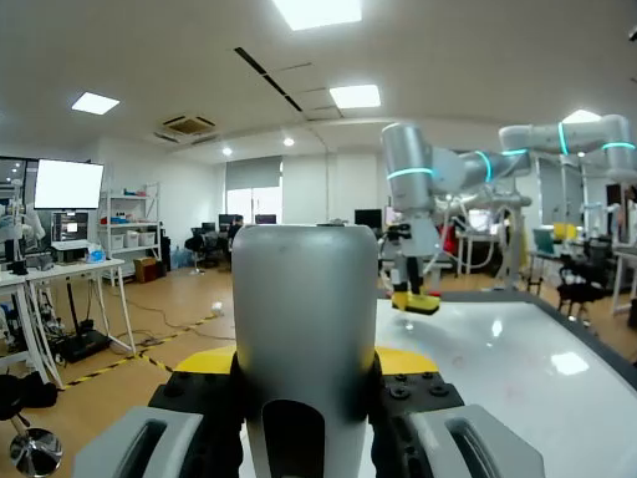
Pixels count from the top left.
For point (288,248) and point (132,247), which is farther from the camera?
Point (132,247), I'd say.

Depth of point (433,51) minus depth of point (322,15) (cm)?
Just about 44 centimeters.

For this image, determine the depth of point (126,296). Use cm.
Maybe 281 centimeters.

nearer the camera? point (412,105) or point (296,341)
Point (296,341), it seems.

